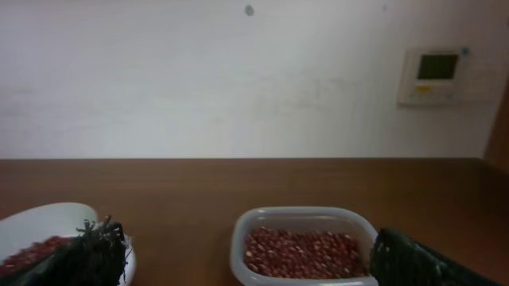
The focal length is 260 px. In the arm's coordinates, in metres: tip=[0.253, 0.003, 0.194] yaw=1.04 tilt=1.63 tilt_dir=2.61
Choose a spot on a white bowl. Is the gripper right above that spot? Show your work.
White bowl: at (52, 219)
Where the gripper would land: below the image
Gap right in the image: about -0.257 m
Gap up in the image: about 0.188 m
Image right, in the arm's axes = (cos(yaw), sin(yaw)) = (cos(1.04), sin(1.04)) = (0.506, 0.862)
Image up, in the arm's axes = (-sin(yaw), cos(yaw)) = (-0.862, 0.506)
Move = gap right * image right + gap up * image up = -0.257 * (0.506, 0.862) + 0.188 * (-0.862, 0.506) = (-0.292, -0.126) m
New position = tip + move = (0.253, 0.003) + (-0.292, -0.126) = (-0.039, -0.123) m
Length of the move = sqrt((-0.292)^2 + (-0.126)^2) = 0.318 m
Lined up (within 0.02 m)? 0.318 >= 0.02, so no
